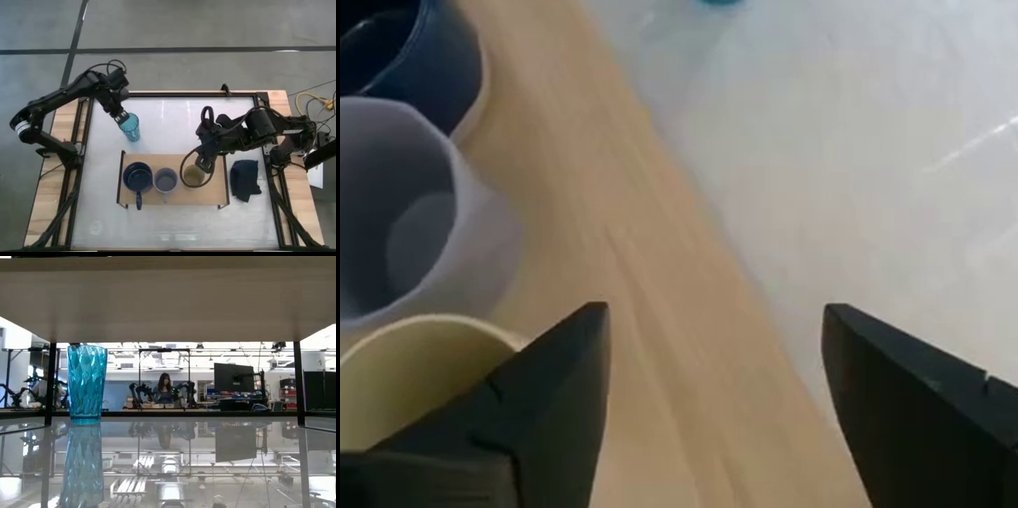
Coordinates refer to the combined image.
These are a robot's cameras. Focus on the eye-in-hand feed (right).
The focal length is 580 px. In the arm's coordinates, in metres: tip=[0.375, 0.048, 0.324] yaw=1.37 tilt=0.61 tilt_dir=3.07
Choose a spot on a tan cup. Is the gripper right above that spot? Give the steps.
Tan cup: at (400, 390)
Where the gripper would land: (732, 359)
Offset right in the picture ≈ -0.106 m
Offset up in the picture ≈ -0.014 m
Picture right, in the arm's axes = (cos(yaw), sin(yaw)) = (cos(1.37), sin(1.37)) = (0.199, 0.980)
Picture up, in the arm's axes = (-sin(yaw), cos(yaw)) = (-0.980, 0.199)
Move = offset right * picture right + offset up * picture up = -0.106 * (0.199, 0.980) + (-0.014) * (-0.980, 0.199) = (-0.007, -0.107) m
New position = tip + move = (0.375, 0.048) + (-0.007, -0.107) = (0.368, -0.059) m
Length of the move = sqrt((-0.007)^2 + (-0.107)^2) = 0.107 m
Lined up (within 0.02 m)? 0.107 >= 0.02, so no
